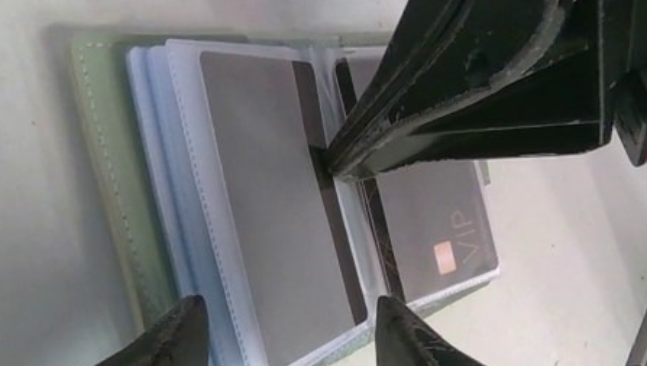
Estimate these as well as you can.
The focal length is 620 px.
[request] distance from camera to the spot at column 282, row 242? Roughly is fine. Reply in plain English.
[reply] From the lens, the spot at column 282, row 242 is about 7 inches away.
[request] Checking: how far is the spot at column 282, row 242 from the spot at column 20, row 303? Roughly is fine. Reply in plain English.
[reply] The vector from the spot at column 282, row 242 to the spot at column 20, row 303 has a length of 3 inches.
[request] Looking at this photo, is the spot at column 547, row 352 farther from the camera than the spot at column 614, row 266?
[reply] No.
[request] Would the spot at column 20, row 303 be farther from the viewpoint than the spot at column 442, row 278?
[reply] No.
